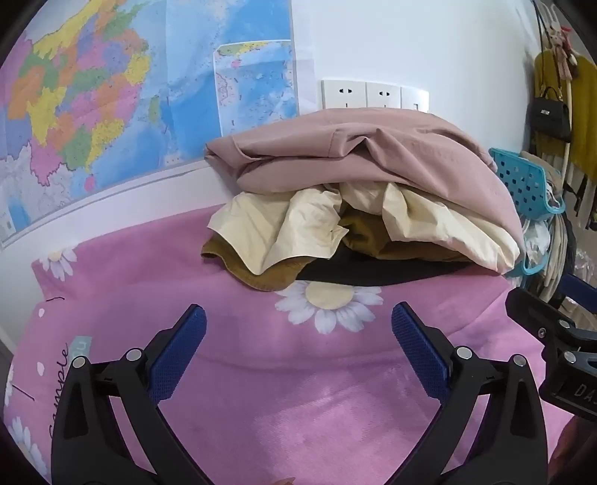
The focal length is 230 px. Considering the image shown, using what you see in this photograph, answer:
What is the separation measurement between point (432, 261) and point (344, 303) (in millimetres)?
145

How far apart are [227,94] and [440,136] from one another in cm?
33.2

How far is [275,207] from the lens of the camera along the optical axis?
291 millimetres

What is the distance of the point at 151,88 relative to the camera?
0.252 meters

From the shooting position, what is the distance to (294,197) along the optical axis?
266 mm

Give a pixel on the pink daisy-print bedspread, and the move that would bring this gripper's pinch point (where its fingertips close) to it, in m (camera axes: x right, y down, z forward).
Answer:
(262,381), offset (-0.036, 0.102, 0.062)

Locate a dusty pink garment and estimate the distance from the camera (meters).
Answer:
[372, 163], 0.241 meters

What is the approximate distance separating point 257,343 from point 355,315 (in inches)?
4.57

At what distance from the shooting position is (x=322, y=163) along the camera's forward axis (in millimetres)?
252

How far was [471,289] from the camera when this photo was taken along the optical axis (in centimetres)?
25.4

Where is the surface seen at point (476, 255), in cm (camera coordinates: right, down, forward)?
(21.8, 1.8, 22.0)

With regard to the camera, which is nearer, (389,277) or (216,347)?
(216,347)

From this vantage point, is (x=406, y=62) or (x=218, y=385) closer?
(x=218, y=385)

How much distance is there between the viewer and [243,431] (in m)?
0.145

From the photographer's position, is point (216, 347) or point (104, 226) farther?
point (104, 226)

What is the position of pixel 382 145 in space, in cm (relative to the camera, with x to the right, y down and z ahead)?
(9.5, -10.9, 23.4)

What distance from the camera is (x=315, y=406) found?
0.168 meters

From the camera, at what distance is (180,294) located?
29.3 centimetres

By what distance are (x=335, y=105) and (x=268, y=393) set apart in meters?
0.423

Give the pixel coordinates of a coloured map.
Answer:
(93,92)
